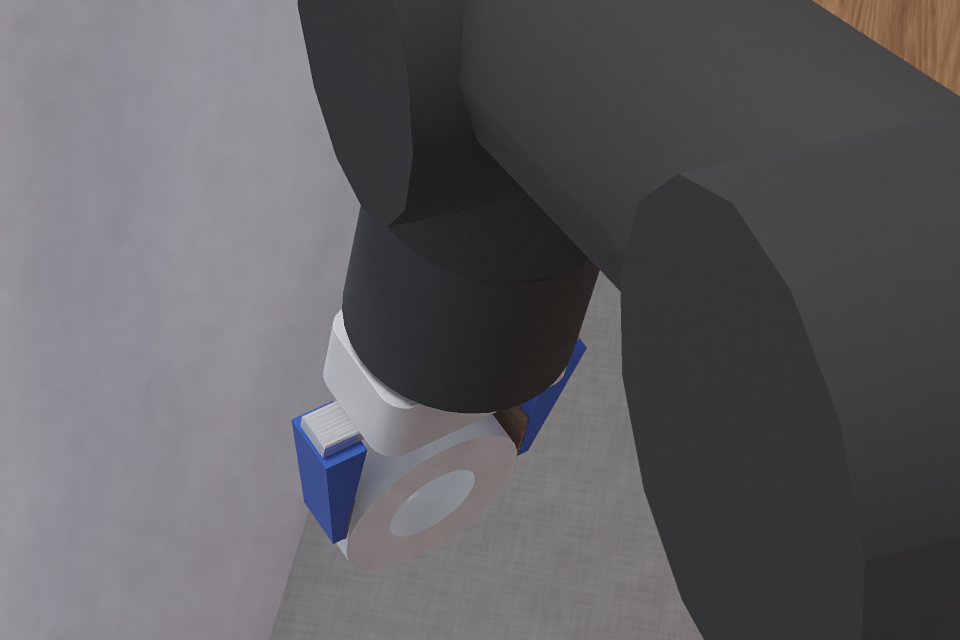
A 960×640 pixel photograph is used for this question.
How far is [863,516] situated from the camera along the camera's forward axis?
0.39 meters

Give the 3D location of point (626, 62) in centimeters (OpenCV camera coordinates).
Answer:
(2.9, -5.2, 53.7)

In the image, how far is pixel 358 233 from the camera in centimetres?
74.2

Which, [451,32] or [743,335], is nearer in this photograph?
[743,335]

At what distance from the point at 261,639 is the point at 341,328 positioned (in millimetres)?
1198

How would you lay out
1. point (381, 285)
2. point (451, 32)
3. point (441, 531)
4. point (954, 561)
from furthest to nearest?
point (441, 531) → point (381, 285) → point (451, 32) → point (954, 561)

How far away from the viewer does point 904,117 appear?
471 millimetres

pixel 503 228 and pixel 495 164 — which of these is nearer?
pixel 495 164

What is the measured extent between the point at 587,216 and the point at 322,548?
4.991 feet

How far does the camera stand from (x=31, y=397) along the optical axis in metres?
1.24

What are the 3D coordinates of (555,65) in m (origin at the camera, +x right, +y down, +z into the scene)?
(0.016, -0.054, 0.564)

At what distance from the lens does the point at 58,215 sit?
1242 millimetres

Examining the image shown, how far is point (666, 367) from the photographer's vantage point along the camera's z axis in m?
0.46

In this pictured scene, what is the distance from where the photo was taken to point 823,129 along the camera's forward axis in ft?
1.56

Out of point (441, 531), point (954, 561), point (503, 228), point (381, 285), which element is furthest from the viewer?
point (441, 531)

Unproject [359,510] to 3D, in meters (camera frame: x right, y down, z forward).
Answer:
(-0.037, 0.059, 0.824)

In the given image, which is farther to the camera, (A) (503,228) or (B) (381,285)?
(B) (381,285)

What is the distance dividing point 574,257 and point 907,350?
1.032ft

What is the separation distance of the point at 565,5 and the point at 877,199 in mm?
172

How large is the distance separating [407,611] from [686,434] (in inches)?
61.44

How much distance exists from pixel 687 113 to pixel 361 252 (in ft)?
0.80

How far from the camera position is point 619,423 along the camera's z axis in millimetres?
2153

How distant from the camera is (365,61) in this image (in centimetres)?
64.7
